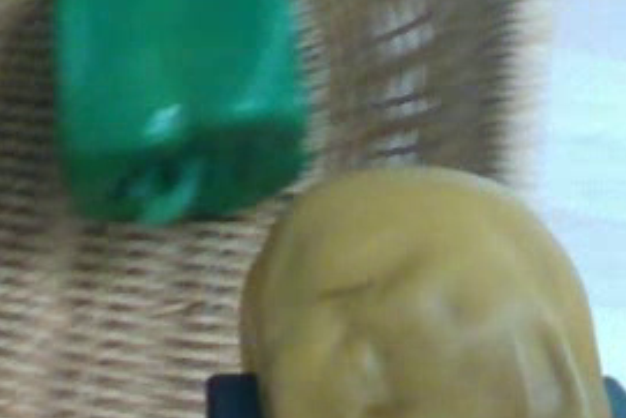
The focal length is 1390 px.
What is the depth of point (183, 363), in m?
0.37
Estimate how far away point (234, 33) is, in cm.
33.0
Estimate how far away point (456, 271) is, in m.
0.15
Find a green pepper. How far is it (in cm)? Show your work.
Position in the image: (179, 86)
Edges: (57, 65), (295, 31)
Span in pixels = sqrt((295 - 57)**2 + (65 - 31)**2) = 240 px
True span ~ 5.7 cm
Depth = focal length * true span / span in pixels = 1390 * 5.7 / 240 = 33.0 cm
